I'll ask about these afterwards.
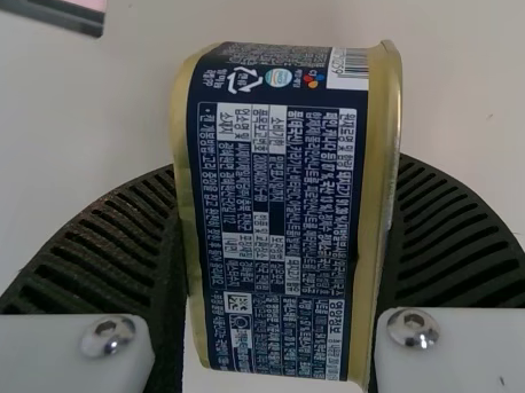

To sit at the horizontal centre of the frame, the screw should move right.
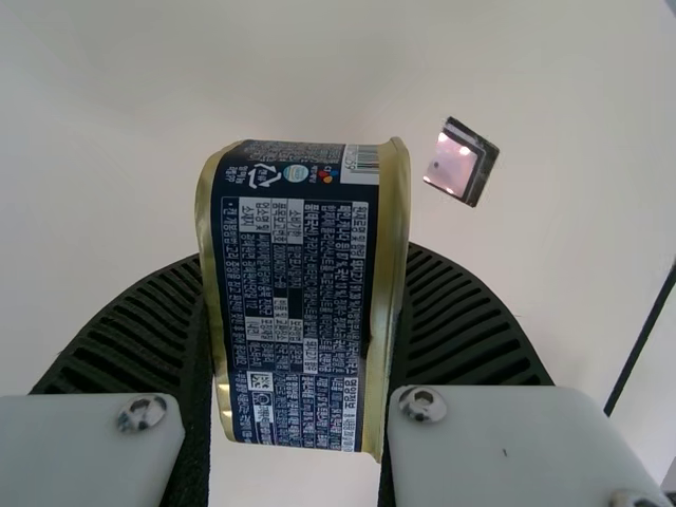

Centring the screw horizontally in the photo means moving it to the right.
